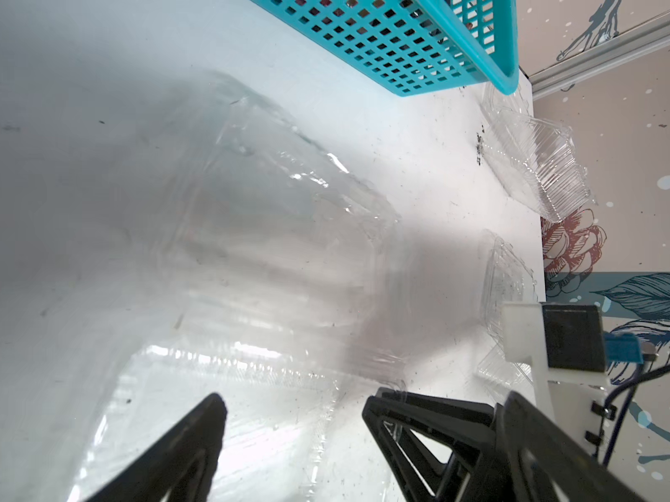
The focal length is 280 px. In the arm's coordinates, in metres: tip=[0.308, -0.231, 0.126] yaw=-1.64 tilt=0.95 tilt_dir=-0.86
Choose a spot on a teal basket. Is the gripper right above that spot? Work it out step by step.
Teal basket: pixel (423, 46)
Spot straight below the gripper: (235, 351)
Offset right in the image ≈ 0.094 m
Offset up in the image ≈ 0.203 m
Image right, in the arm's axes = (cos(yaw), sin(yaw)) = (cos(-1.64), sin(-1.64)) = (-0.069, -0.998)
Image up, in the arm's axes = (-sin(yaw), cos(yaw)) = (0.998, -0.069)
Move = offset right × image right + offset up × image up = 0.094 × (-0.069, -0.998) + 0.203 × (0.998, -0.069) = (0.196, -0.108) m
New position = tip + move = (0.308, -0.231) + (0.196, -0.108) = (0.504, -0.339) m
Length of the move = √(0.196² + (-0.108)²) = 0.224 m
Lined up (within 0.02 m)? 0.224 ≥ 0.02, so no
